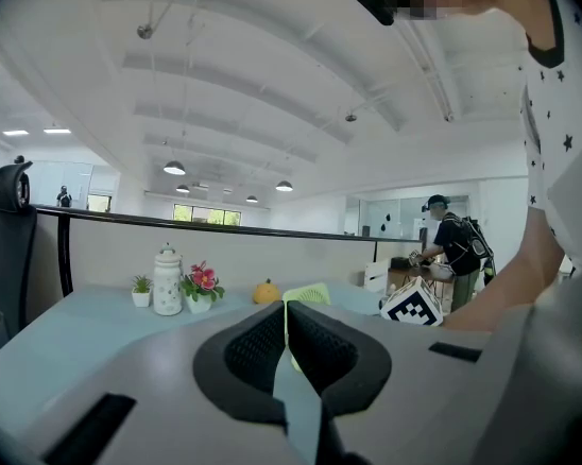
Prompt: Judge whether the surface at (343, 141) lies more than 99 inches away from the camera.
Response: yes

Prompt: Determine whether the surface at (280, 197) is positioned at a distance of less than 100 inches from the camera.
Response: no

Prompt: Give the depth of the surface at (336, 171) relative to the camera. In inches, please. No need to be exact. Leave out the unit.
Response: 184

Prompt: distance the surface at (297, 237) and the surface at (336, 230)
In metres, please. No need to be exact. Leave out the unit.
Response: 4.02

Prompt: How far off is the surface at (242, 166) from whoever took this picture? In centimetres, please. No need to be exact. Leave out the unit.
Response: 546

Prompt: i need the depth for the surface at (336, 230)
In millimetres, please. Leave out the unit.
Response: 4613

